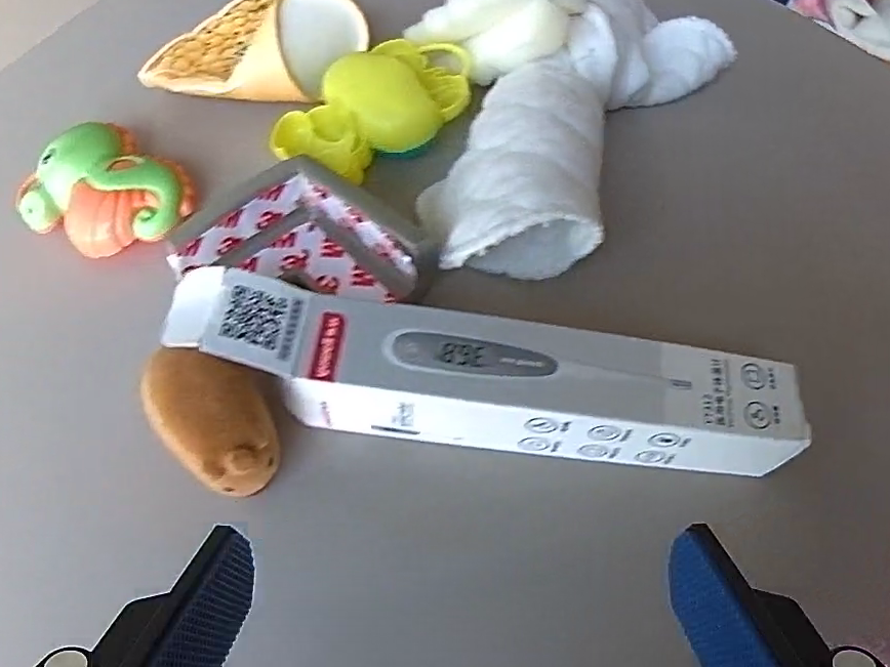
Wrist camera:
width of the long white thermometer box in scene (centimeters) = 4
depth to the long white thermometer box (centimeters) = 16
sensor-to-brown plush at pixel x=207, y=412 distance (centimeters) = 15
